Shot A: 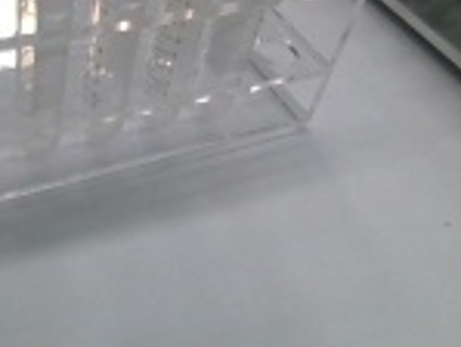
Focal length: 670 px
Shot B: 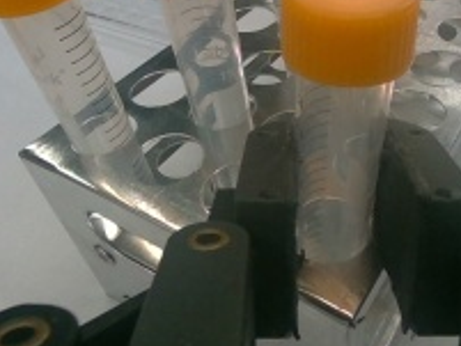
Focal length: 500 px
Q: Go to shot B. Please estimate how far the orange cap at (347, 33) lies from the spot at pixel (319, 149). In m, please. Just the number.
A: 0.023
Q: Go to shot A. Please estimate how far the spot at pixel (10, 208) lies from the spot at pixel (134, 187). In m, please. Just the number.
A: 0.044
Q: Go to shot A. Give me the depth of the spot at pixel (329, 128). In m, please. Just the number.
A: 0.286
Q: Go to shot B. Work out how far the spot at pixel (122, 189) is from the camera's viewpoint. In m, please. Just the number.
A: 0.129
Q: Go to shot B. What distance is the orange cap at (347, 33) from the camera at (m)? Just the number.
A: 0.061
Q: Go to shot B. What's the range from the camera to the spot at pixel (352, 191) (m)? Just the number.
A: 0.084
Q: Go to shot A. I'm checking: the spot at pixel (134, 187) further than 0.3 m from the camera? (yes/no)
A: no
